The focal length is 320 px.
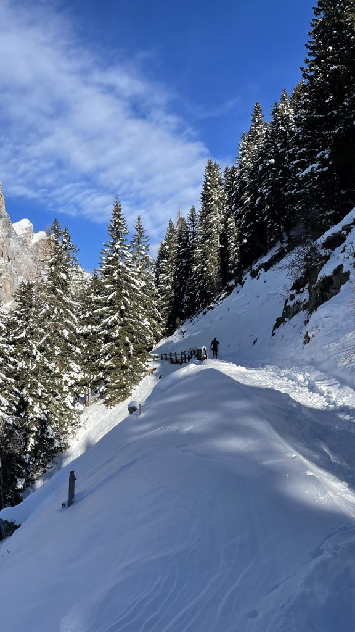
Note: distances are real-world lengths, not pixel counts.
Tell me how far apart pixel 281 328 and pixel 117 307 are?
11877mm

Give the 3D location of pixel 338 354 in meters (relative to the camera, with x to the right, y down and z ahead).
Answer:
(6.36, 1.53, 12.82)

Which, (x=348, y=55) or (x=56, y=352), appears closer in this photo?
(x=348, y=55)

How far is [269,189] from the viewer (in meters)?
34.7

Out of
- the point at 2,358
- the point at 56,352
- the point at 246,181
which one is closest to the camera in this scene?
the point at 2,358

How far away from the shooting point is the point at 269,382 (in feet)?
43.0

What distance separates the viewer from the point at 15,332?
24.9 m

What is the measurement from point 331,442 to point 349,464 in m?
1.06

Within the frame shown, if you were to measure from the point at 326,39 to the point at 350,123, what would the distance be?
6.27 meters

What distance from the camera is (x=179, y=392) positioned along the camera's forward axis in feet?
35.4

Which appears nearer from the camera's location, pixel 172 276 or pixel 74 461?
pixel 74 461

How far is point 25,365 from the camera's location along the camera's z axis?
22.3m

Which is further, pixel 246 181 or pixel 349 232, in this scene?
pixel 246 181

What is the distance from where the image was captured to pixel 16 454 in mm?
20984

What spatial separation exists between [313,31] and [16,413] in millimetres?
31892

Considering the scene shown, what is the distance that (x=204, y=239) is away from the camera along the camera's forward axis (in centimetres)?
4666

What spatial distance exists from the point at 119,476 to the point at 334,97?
24606mm

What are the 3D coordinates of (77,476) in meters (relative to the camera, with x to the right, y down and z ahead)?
(-3.10, 4.98, 10.09)

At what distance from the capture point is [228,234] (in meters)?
43.8

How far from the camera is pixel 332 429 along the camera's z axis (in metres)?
7.69

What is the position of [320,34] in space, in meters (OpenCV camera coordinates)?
(9.03, -17.73, 20.41)

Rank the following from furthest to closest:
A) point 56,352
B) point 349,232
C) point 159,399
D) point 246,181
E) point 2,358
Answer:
point 246,181
point 56,352
point 2,358
point 349,232
point 159,399

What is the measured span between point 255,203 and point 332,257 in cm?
2337
